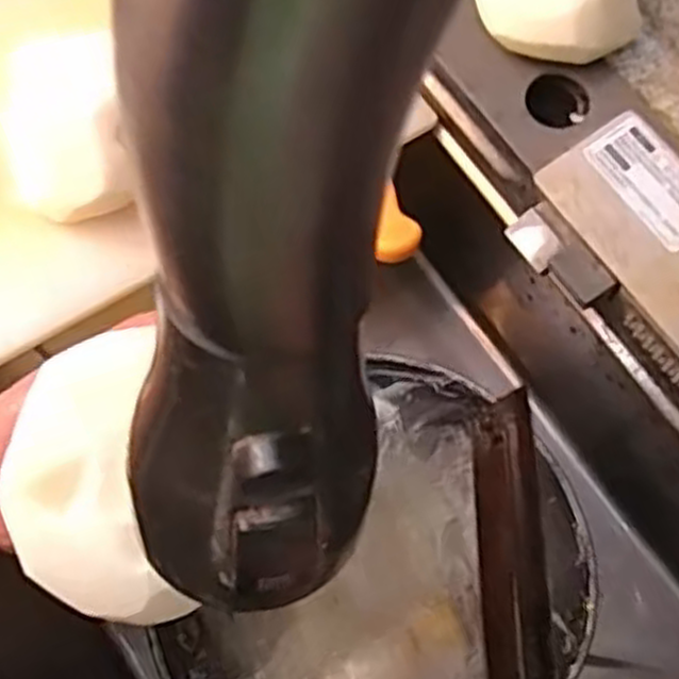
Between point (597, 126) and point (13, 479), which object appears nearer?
point (13, 479)

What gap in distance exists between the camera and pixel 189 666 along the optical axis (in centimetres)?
45.4

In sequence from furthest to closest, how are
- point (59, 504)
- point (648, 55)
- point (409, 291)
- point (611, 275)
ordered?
point (409, 291)
point (648, 55)
point (611, 275)
point (59, 504)

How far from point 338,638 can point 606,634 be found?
220mm

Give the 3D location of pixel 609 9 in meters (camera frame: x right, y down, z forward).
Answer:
(0.136, -0.166, 0.415)

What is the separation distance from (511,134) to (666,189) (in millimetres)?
86

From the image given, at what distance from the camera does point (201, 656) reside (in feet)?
1.493

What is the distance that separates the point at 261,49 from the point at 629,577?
0.569 metres

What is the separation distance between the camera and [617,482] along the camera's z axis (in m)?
0.586

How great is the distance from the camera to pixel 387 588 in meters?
0.459

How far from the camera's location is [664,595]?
0.559 meters

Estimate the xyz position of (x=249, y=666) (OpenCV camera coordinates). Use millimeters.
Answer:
(-46, 173, 451)

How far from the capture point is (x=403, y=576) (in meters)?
0.459

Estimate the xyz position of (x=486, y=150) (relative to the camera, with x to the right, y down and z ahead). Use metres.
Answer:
(0.082, -0.103, 0.458)

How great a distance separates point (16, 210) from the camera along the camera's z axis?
0.474 meters

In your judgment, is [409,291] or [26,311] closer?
[26,311]

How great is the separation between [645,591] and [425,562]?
20.1cm

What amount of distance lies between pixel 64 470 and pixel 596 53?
0.326 metres

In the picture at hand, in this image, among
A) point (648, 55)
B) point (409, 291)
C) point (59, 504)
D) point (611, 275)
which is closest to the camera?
point (59, 504)

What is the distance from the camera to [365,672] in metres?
0.444

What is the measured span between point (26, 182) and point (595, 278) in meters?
0.304

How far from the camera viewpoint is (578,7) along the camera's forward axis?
0.410m

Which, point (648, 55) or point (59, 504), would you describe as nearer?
point (59, 504)
